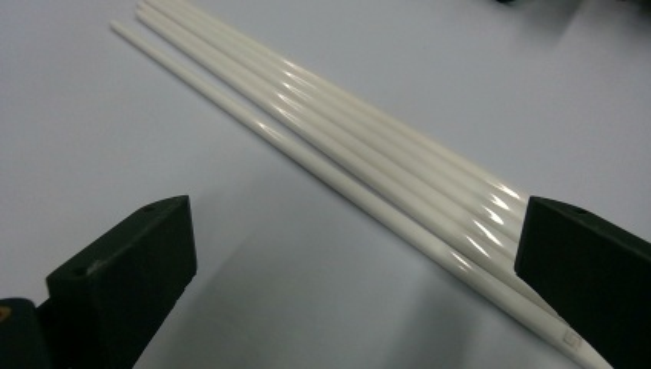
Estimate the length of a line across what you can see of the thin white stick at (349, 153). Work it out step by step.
Real span ≈ 1.2 cm
Opposite edges: (342, 165), (358, 142)
Apparent span = sqrt((358 - 342)^2 + (165 - 142)^2) = 28 px
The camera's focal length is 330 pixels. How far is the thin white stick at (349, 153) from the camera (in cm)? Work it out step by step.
Depth = focal length * real span / apparent span = 330 * 1.2 / 28 = 14.1 cm
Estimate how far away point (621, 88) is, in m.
0.177
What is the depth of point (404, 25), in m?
0.182
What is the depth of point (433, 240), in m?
0.122
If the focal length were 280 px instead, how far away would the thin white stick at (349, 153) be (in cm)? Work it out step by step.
Depth = focal length * real span / apparent span = 280 * 1.2 / 28 = 12.0 cm
